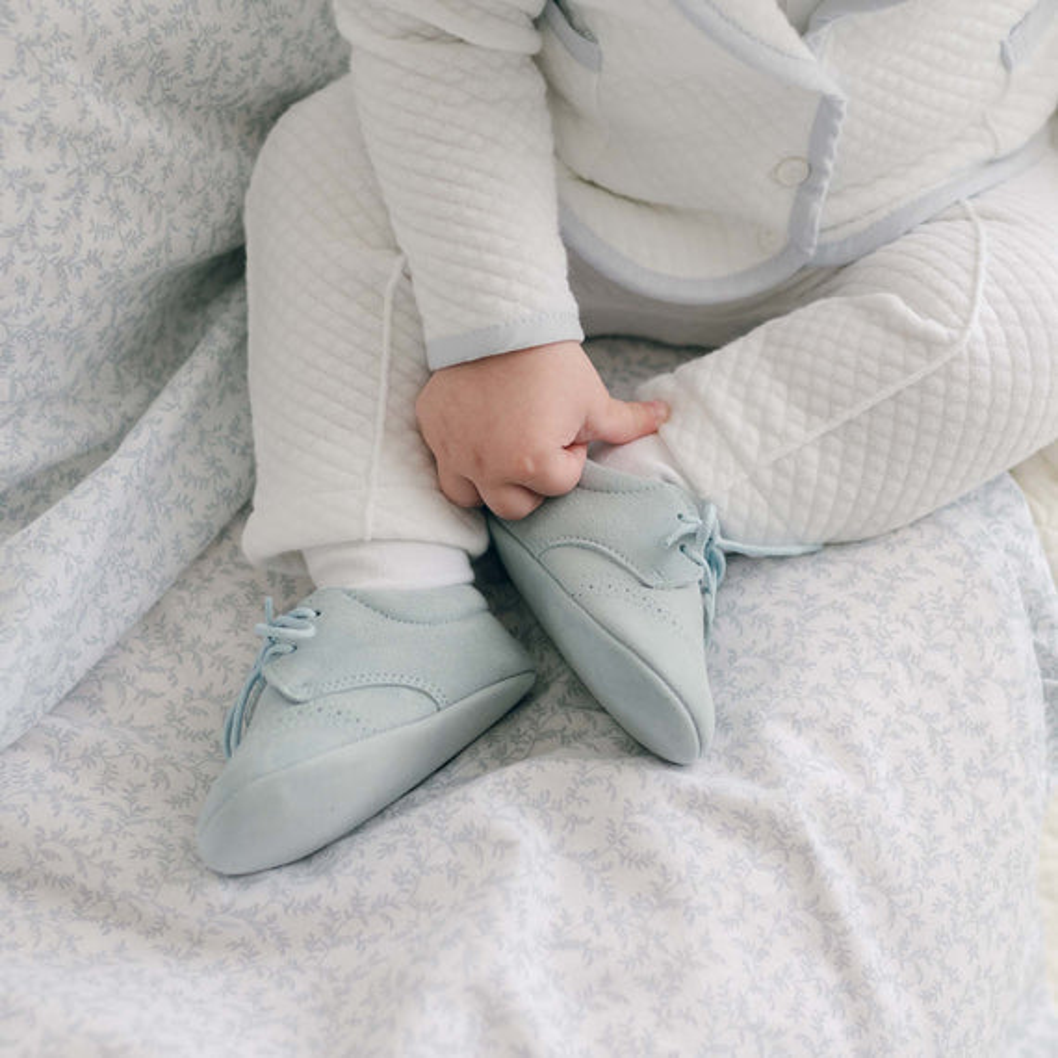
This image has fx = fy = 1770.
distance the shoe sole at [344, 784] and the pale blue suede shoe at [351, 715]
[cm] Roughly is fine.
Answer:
2 centimeters
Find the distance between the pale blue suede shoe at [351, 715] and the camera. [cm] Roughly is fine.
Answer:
48 centimeters
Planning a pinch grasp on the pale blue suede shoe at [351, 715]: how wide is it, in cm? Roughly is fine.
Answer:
6 centimeters
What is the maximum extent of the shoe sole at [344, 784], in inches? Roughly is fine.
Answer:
4 inches
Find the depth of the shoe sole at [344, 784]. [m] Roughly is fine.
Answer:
0.48 meters
